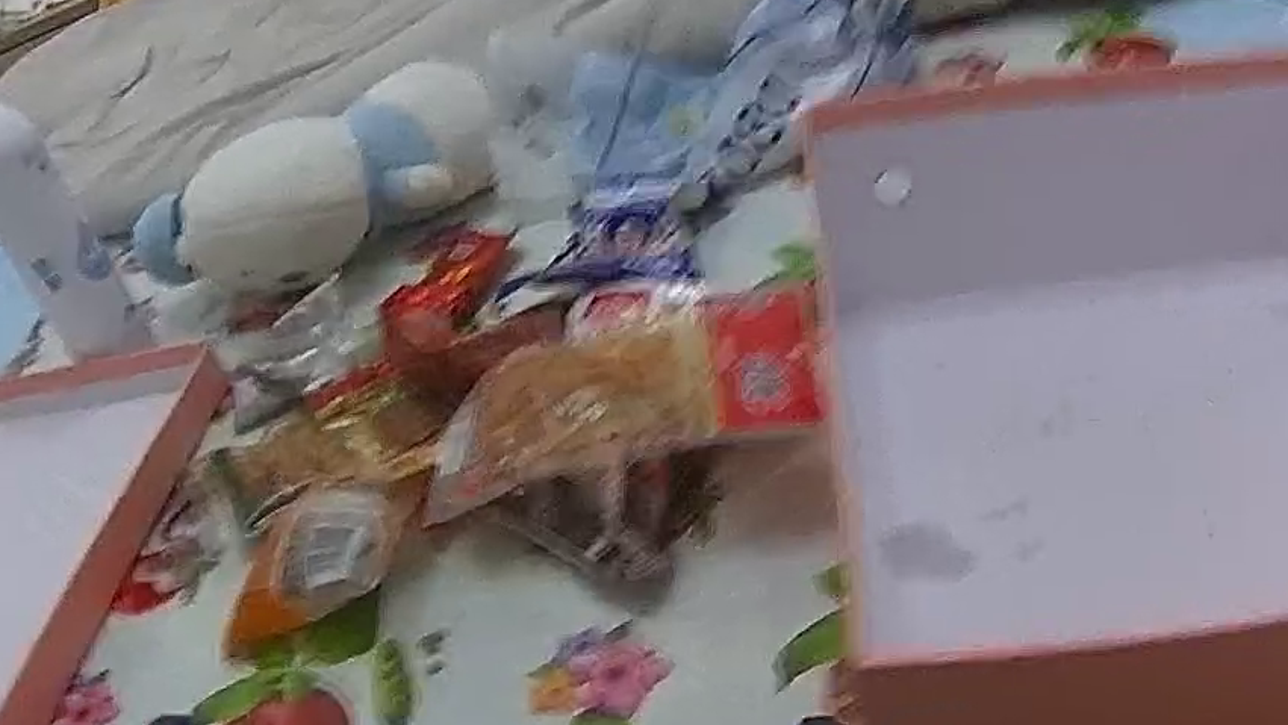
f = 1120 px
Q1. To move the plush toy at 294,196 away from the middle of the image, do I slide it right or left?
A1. Left.

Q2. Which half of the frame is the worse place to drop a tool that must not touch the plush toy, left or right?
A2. Left.

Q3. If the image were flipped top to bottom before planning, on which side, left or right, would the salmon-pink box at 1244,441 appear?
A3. Right.

